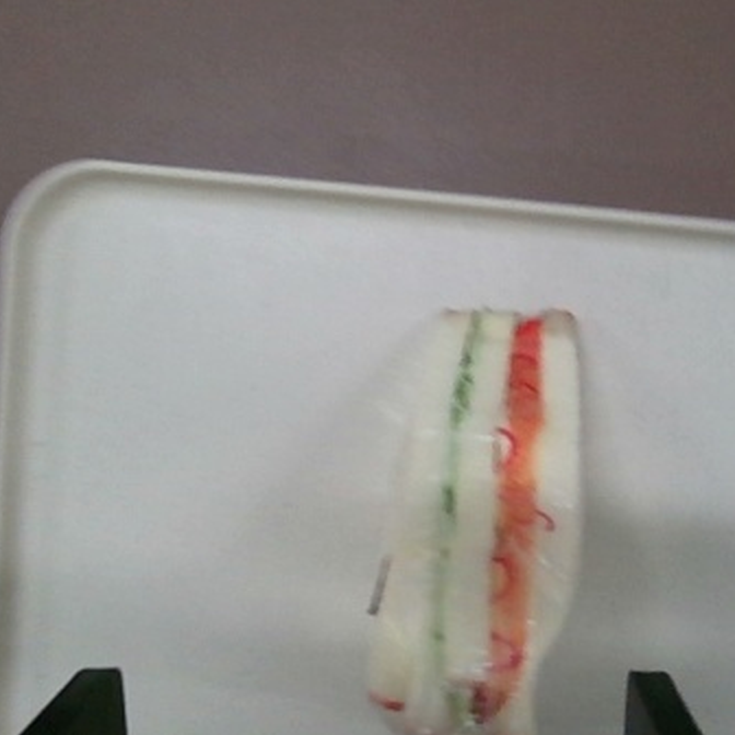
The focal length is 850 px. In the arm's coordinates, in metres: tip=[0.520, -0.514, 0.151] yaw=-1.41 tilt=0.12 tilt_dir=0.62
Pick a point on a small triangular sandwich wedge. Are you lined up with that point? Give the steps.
Small triangular sandwich wedge: at (471, 532)
Where the gripper would land: (423, 559)
Gap right in the picture ≈ 0.016 m
Gap up in the picture ≈ 0.009 m
Picture right, in the arm's axes = (cos(yaw), sin(yaw)) = (cos(-1.41), sin(-1.41)) = (0.160, -0.987)
Picture up, in the arm's axes = (-sin(yaw), cos(yaw)) = (0.987, 0.160)
Move = gap right × picture right + gap up × picture up = 0.016 × (0.160, -0.987) + 0.009 × (0.987, 0.160) = (0.011, -0.014) m
New position = tip + move = (0.520, -0.514) + (0.011, -0.014) = (0.531, -0.528) m
Distance to move = √(0.011² + (-0.014)²) = 0.018 m
Lined up (within 0.02 m)? 0.018 < 0.02, so yes
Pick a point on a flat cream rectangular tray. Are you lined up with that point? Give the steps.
Flat cream rectangular tray: at (132, 445)
Where the gripper would land: (423, 559)
Gap right in the picture ≈ -0.110 m
Gap up in the picture ≈ 0.033 m
Picture right, in the arm's axes = (cos(yaw), sin(yaw)) = (cos(-1.41), sin(-1.41)) = (0.160, -0.987)
Picture up, in the arm's axes = (-sin(yaw), cos(yaw)) = (0.987, 0.160)
Move = gap right × picture right + gap up × picture up = -0.110 × (0.160, -0.987) + 0.033 × (0.987, 0.160) = (0.015, 0.114) m
New position = tip + move = (0.520, -0.514) + (0.015, 0.114) = (0.535, -0.400) m
Distance to move = √(0.015² + 0.114²) = 0.115 m
Lined up (within 0.02 m)? 0.115 ≥ 0.02, so no
